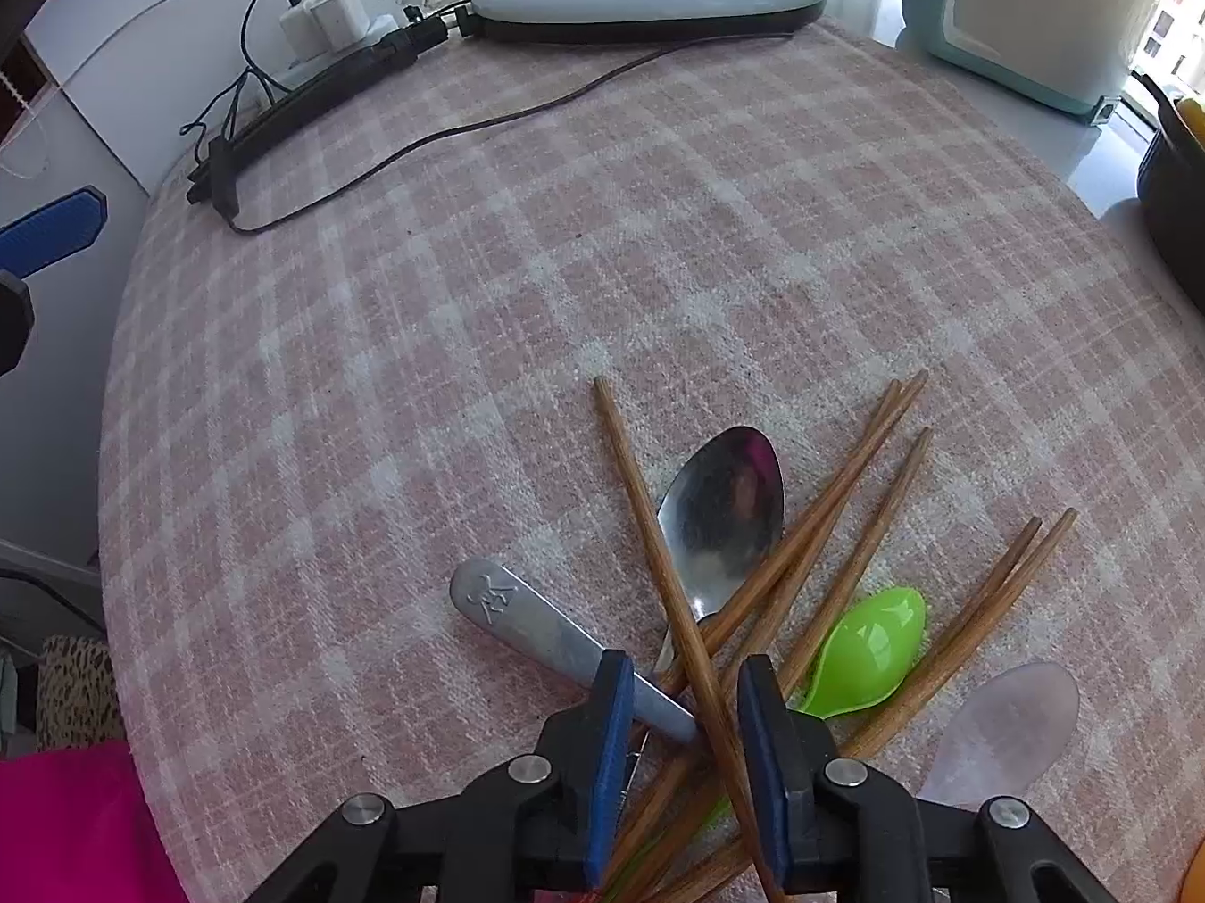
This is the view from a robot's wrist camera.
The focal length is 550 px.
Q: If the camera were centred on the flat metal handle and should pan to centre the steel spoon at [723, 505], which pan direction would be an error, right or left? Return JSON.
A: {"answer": "left"}
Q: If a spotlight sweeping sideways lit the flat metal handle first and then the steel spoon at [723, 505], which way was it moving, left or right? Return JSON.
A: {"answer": "right"}
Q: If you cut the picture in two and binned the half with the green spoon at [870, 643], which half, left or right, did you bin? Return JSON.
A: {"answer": "right"}
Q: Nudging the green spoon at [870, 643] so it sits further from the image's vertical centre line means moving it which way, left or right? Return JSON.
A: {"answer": "right"}
